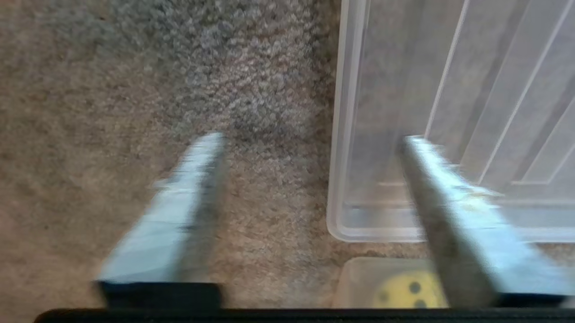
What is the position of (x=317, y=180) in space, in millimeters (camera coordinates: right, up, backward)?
(16, -9, -155)

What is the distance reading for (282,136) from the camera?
0.14 meters

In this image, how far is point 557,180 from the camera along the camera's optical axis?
0.480 feet

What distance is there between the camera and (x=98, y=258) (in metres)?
0.21

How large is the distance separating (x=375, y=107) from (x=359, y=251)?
101 millimetres

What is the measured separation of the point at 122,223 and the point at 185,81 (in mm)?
112

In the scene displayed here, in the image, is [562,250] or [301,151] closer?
[301,151]

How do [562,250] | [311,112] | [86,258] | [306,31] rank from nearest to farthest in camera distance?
[306,31] → [311,112] → [562,250] → [86,258]

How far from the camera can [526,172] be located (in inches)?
5.69

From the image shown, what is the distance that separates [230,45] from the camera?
4.57 inches

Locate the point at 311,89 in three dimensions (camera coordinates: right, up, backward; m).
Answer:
(0.010, 0.032, -0.125)

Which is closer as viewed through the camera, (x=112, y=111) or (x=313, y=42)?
(x=313, y=42)

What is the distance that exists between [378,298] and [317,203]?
0.223 feet

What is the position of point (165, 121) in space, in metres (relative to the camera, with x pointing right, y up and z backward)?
(-0.059, 0.020, -0.138)

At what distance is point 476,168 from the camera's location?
0.473 ft

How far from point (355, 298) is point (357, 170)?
0.271ft

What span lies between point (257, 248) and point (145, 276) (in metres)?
0.14

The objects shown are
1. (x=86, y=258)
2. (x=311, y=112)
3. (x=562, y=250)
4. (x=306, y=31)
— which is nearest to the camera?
(x=306, y=31)

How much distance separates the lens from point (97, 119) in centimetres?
13.9

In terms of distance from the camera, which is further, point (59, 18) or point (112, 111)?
point (112, 111)

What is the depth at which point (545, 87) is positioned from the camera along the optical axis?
119mm

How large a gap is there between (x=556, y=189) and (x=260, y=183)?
156 mm

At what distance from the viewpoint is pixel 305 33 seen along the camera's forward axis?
0.11 metres
